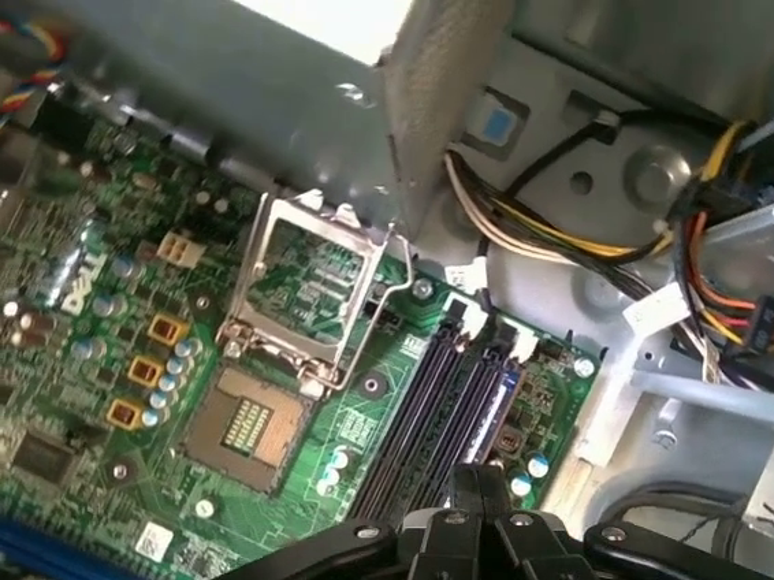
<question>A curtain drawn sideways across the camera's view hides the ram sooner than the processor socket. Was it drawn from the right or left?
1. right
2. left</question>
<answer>1</answer>
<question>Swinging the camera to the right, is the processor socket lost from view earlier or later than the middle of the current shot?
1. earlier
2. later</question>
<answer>1</answer>
